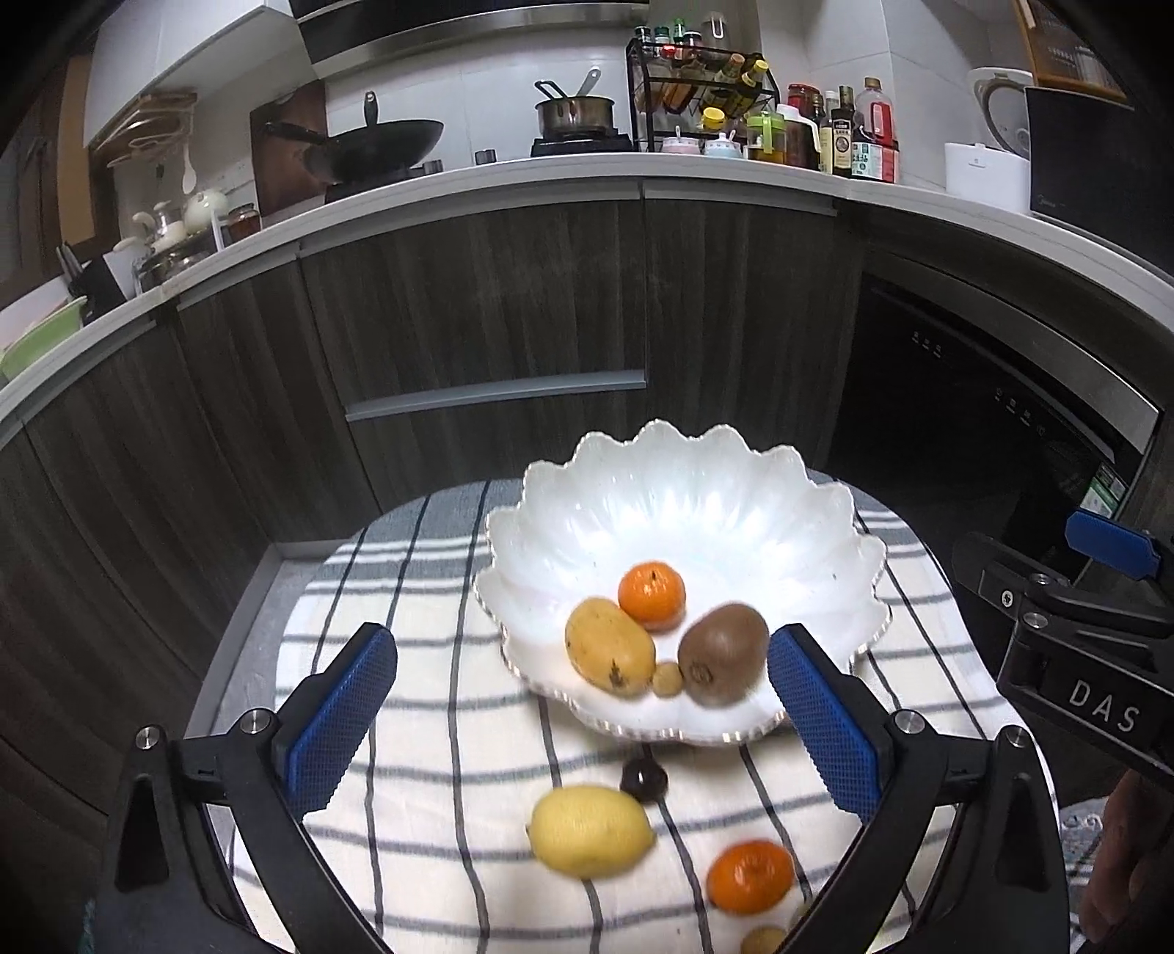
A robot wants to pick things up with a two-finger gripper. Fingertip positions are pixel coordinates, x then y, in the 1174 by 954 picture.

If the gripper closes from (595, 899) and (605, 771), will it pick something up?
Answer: No

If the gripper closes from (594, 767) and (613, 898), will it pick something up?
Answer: No

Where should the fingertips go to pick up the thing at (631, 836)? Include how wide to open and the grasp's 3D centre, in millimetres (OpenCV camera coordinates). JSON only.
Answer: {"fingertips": [[515, 852], [664, 811]], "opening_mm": 83, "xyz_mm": [4, 177, 191]}

